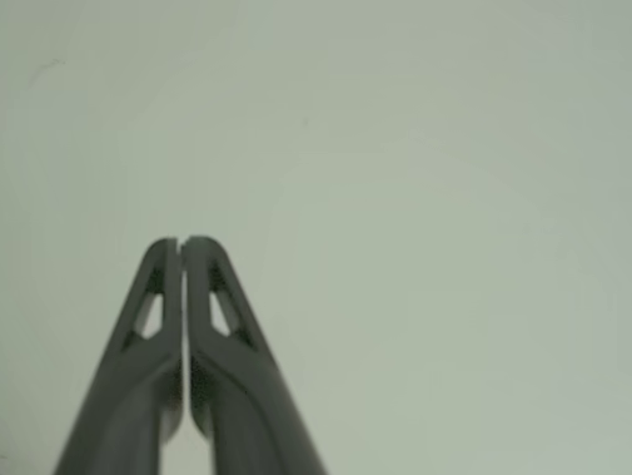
I need the depth offset of the surface at <352, 278> relative to the surface at <30, 13>, please. Answer in a sentence.
It's 21.8 cm deeper.
If I'm looking through this camera, how far away is the surface at <509, 113>? Tell me briefly.
62.6 cm or so.
Which one is more distant from the lens: the surface at <336, 374> or the surface at <170, 191>? Tell me briefly.
Probably the surface at <336, 374>.
So is the surface at <615, 68> further from the camera than 100 cm, would you say? True or false?
false
